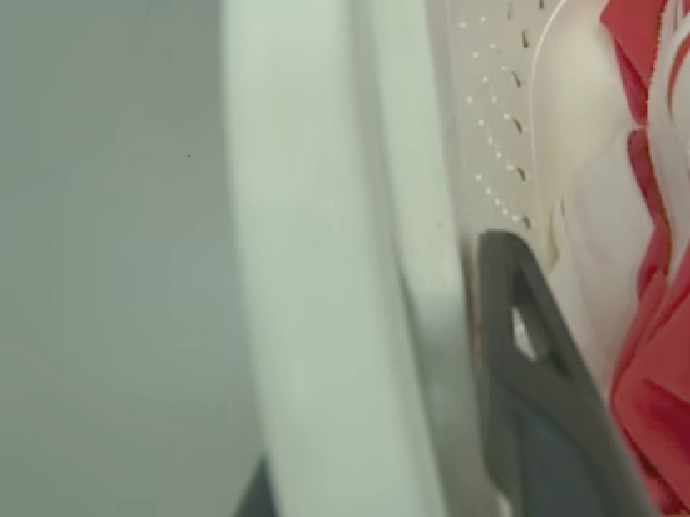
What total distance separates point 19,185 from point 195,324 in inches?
2.46

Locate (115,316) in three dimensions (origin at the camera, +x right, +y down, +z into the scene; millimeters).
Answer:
(-61, 16, 229)

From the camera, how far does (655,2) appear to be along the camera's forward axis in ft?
0.554

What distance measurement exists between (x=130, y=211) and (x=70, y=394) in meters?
0.052

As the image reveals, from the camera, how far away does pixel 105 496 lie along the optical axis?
22.7cm

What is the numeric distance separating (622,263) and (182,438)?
5.01 inches

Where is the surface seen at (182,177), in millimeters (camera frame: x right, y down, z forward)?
(-44, -22, 228)

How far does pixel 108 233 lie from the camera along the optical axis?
23.0cm

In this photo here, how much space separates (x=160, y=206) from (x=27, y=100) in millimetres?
48

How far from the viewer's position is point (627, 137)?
16.8 centimetres

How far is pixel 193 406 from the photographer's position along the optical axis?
22.6 centimetres

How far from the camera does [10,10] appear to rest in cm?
23.6

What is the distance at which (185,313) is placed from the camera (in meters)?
0.227

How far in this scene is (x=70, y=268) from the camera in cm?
23.1

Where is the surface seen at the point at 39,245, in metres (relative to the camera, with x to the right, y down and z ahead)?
(-0.083, -0.004, 0.232)

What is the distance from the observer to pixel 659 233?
0.526ft
